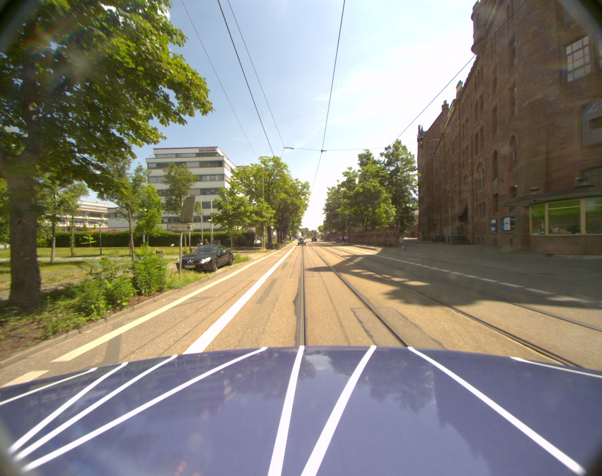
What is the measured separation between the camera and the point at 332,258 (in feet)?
56.4

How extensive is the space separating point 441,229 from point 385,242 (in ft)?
74.4

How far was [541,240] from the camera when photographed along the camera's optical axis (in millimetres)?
11020

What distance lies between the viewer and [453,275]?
28.1 ft

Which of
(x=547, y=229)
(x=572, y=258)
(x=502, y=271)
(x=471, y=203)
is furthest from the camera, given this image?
(x=471, y=203)

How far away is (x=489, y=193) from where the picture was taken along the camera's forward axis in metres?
19.9

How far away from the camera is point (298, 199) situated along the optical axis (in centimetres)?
3462

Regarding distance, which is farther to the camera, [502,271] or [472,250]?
[472,250]

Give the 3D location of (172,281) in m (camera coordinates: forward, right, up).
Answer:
(6.89, -4.22, -1.34)

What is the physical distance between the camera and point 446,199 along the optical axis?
124ft

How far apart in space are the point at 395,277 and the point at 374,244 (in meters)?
21.2

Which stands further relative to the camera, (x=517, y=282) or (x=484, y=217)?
(x=484, y=217)

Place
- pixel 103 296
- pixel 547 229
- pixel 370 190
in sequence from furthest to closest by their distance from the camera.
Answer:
pixel 370 190
pixel 547 229
pixel 103 296

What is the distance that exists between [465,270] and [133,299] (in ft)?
41.3

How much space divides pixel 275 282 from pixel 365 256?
457 inches

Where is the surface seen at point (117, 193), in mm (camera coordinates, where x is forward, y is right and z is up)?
(5322, -4661, 1189)

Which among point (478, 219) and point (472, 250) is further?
point (478, 219)

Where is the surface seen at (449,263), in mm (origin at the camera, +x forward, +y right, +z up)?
(12309, 8585, -1349)

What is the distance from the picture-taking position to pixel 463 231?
1125 inches

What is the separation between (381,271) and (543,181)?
41.4ft

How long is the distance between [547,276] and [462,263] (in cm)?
413

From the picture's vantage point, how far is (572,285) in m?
6.54

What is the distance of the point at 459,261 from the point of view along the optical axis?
13.1 metres
